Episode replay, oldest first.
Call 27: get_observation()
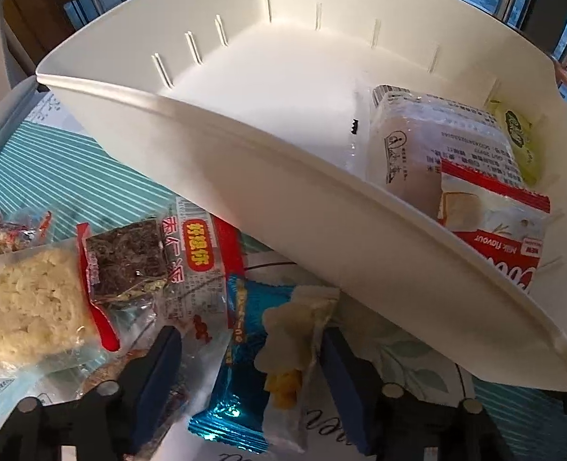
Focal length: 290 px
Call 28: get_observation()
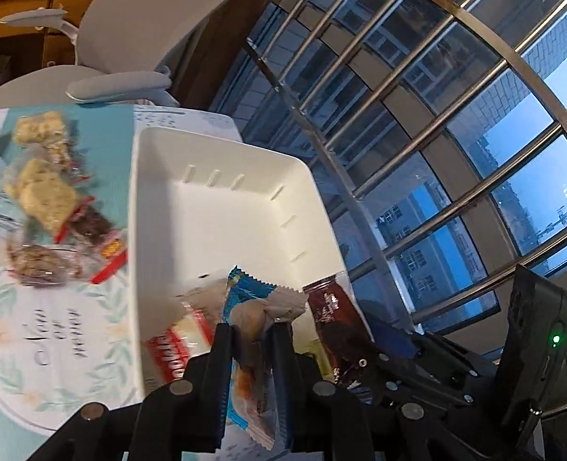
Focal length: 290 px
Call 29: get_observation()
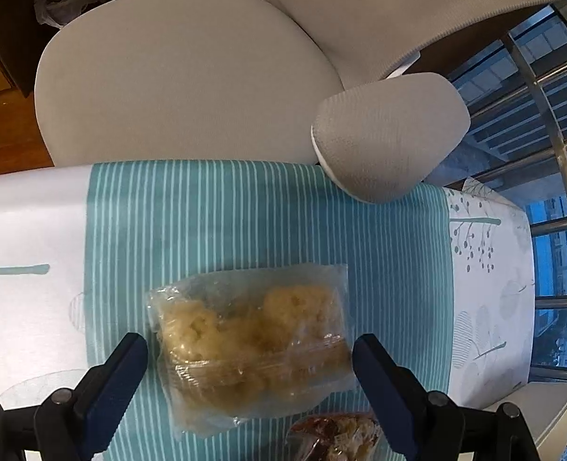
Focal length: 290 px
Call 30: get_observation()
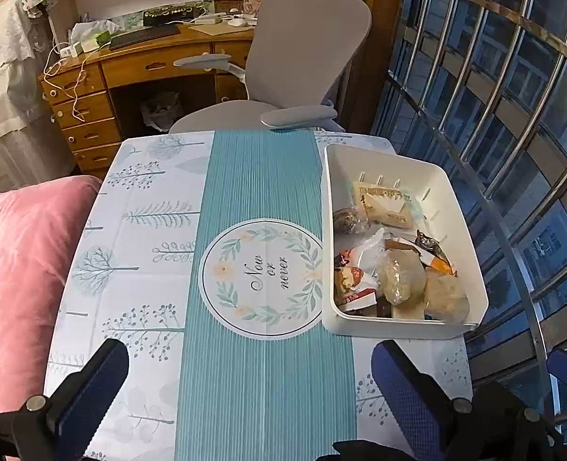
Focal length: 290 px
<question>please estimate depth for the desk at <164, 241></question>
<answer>Approximately 450 millimeters.</answer>
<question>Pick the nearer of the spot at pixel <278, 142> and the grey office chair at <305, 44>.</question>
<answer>Should be the spot at pixel <278, 142>.</answer>
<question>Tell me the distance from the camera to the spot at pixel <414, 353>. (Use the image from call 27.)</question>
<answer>123 millimeters or so.</answer>
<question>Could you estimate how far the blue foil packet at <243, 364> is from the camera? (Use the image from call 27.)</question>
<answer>I'd say 108 millimeters.</answer>
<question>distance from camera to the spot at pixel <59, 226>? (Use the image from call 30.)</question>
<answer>595 millimeters.</answer>
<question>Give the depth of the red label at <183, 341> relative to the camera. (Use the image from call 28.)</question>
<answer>Estimated at 242 millimeters.</answer>
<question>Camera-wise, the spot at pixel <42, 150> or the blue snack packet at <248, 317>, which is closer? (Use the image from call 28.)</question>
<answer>Closer: the blue snack packet at <248, 317></answer>
